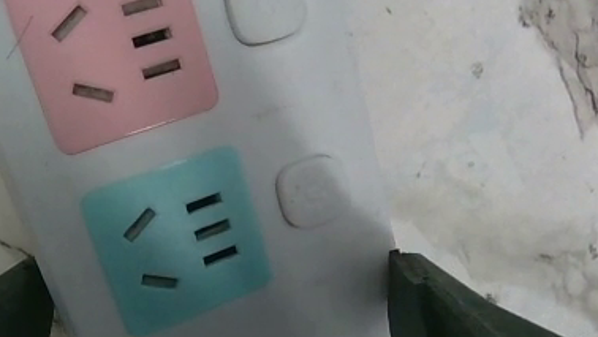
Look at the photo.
what depth is the teal outlet at (174,239) at
[A] 2.9 inches
[B] 5.2 inches
[C] 1.6 inches
[D] 0.9 inches
Answer: B
If you want to line up with the teal outlet at (174,239), is it a left or a right move?
[A] right
[B] left
Answer: B
